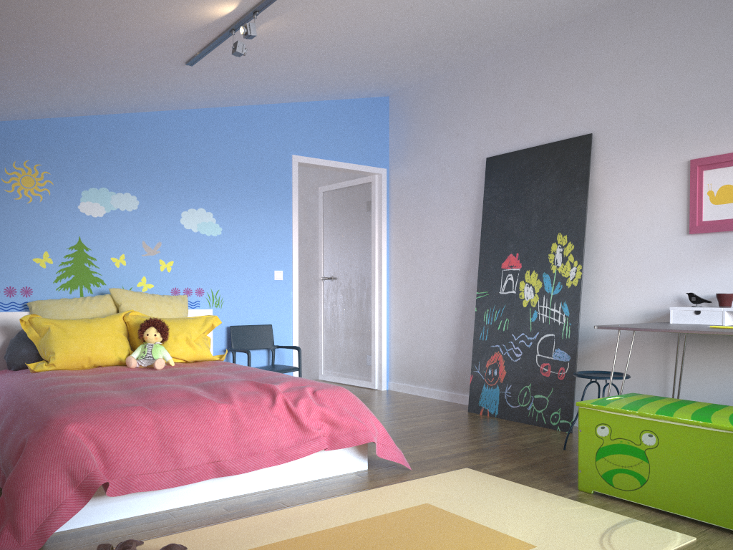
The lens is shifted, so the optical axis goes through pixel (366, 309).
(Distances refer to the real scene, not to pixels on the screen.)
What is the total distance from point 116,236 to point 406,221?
2562 mm

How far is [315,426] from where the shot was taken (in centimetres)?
309

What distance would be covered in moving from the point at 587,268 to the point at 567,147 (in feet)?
2.83

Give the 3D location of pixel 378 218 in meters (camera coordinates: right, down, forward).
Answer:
(0.11, -0.88, 6.10)

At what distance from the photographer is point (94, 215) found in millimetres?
4532

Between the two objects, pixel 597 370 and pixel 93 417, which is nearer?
pixel 93 417

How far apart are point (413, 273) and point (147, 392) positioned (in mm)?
3300

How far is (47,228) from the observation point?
435 centimetres

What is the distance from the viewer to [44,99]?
12.6ft

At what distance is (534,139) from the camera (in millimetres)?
4707

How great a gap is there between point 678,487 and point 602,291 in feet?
6.25

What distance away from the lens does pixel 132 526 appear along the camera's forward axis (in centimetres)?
252

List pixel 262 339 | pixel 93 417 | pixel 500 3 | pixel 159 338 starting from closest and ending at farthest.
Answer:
pixel 93 417
pixel 500 3
pixel 159 338
pixel 262 339

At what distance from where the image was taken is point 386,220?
20.0 feet

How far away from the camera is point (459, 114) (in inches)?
210

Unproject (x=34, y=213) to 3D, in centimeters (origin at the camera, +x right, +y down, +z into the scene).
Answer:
(-225, -65, 430)

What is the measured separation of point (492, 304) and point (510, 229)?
1.90 ft

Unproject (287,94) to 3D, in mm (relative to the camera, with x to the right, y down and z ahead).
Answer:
(-632, -1723, 5065)

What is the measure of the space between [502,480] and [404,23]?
8.53 ft

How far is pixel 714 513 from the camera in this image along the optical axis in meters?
2.48

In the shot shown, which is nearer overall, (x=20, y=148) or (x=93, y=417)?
(x=93, y=417)

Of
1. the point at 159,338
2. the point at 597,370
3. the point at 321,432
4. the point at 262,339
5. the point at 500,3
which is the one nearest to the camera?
the point at 321,432

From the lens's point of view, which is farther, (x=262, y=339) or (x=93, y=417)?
(x=262, y=339)
